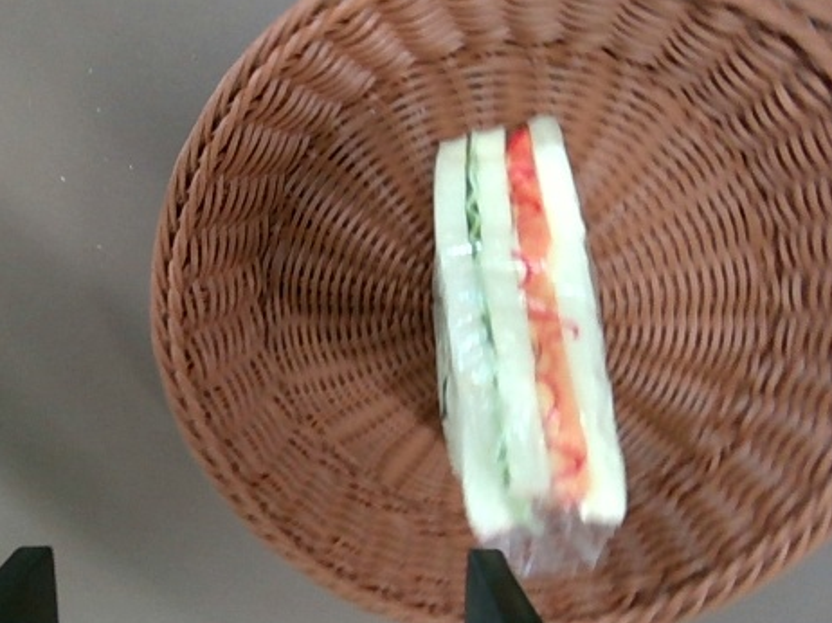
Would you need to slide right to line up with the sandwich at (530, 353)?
yes
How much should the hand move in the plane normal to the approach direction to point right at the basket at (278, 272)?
0.5 cm to the left, then 5.4 cm up.
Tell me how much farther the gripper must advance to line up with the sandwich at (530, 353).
Roughly 6.8 cm.
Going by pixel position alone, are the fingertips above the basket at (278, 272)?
No.
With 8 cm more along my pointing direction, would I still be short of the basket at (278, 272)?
yes
